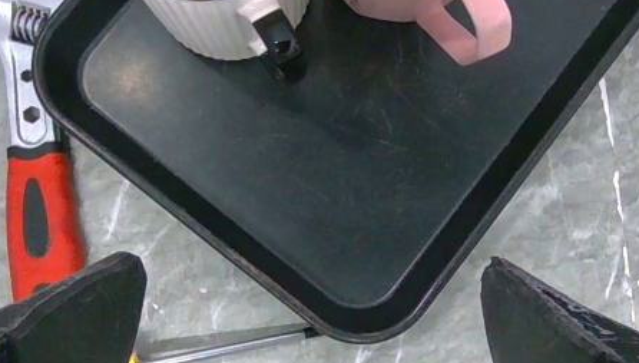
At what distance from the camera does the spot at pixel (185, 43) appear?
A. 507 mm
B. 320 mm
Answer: B.
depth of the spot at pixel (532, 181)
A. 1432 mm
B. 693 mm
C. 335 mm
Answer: C.
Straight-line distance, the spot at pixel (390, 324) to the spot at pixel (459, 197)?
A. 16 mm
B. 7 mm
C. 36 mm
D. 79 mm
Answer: D.
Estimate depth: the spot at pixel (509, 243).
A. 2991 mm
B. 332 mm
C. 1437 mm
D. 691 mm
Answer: B.
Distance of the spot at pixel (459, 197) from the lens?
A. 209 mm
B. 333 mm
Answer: B.
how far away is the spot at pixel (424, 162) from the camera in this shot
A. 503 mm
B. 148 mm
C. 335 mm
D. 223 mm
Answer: C.
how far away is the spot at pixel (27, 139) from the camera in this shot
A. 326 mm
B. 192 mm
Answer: A.
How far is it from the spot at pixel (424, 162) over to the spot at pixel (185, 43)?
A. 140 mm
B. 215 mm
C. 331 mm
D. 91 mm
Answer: A.
